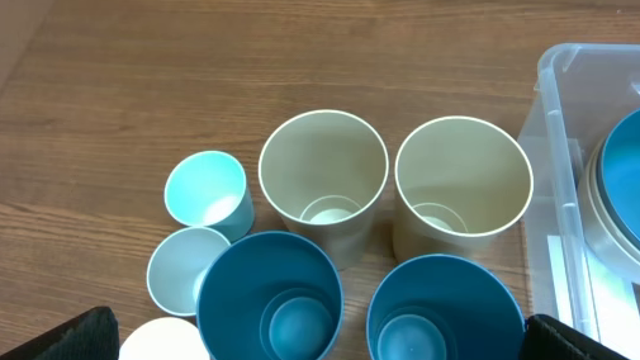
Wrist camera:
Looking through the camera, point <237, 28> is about 23 inches away.
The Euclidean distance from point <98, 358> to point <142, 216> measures 16 inches.
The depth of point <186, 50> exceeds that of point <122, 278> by 5 inches.
